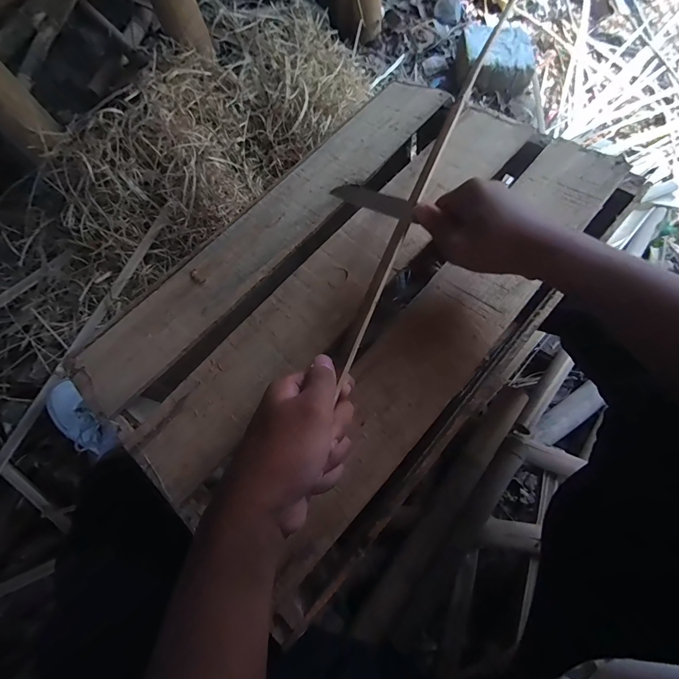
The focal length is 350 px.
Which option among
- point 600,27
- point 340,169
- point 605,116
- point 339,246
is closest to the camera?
point 339,246

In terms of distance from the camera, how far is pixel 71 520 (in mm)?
656

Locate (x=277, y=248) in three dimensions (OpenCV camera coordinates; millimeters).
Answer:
(-73, -108, 415)

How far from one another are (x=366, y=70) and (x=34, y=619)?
148.6 centimetres

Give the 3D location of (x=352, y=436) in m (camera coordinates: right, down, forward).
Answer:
(0.012, 0.088, 0.318)

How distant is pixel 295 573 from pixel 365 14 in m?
1.394

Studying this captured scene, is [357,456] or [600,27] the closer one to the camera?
[357,456]

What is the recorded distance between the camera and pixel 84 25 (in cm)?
112.3

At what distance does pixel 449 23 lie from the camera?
1140mm

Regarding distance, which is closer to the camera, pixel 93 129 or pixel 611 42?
pixel 93 129

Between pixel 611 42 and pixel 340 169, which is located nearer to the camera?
pixel 340 169

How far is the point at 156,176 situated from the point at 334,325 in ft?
2.299

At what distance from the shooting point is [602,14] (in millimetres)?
1137

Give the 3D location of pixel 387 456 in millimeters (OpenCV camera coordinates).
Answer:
(43, 105, 314)

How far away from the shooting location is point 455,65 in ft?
3.465

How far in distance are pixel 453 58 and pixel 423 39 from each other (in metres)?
0.118

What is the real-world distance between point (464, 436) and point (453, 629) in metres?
0.299

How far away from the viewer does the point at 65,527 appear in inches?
25.40

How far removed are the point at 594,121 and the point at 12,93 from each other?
144.8cm

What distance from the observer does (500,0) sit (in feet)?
3.738

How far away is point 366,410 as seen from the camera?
328 millimetres

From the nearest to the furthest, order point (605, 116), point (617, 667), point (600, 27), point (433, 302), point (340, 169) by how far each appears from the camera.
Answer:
point (617, 667), point (433, 302), point (340, 169), point (605, 116), point (600, 27)

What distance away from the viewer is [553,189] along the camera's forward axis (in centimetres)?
40.3
